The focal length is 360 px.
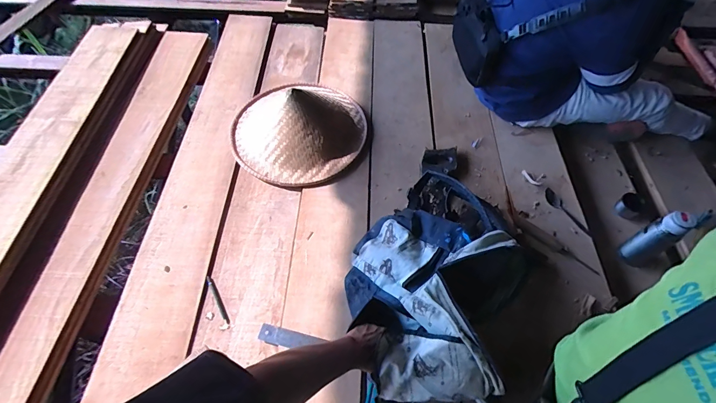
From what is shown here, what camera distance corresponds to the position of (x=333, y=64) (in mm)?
1308

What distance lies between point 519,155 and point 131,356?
110.9cm

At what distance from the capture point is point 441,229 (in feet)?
2.588

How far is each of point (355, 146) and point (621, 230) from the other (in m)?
0.789

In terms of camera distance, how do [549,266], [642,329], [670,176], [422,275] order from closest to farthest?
[642,329] → [422,275] → [549,266] → [670,176]

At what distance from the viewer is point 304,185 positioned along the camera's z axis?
1032 mm

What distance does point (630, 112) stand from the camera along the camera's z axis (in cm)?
104.6

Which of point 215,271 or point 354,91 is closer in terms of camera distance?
point 215,271

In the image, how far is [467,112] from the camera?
1.186 metres

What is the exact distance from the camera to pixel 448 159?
1.058 metres

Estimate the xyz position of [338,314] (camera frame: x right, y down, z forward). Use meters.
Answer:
(-0.043, 0.254, 0.813)

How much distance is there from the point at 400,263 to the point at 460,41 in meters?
0.721

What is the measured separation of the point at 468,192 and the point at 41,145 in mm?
1218

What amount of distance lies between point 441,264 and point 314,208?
1.300ft

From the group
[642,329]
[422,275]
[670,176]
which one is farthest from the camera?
[670,176]

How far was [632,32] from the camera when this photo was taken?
0.865 meters

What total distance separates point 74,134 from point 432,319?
1.124m

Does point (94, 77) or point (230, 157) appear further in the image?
point (94, 77)

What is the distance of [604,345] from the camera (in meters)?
0.505

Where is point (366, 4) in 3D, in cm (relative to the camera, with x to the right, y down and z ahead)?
(3.5, -82.1, 151.4)

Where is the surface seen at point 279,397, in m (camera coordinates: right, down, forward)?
(-0.094, 0.235, 0.436)

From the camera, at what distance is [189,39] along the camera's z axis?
4.498 feet

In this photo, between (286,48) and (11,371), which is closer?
(11,371)
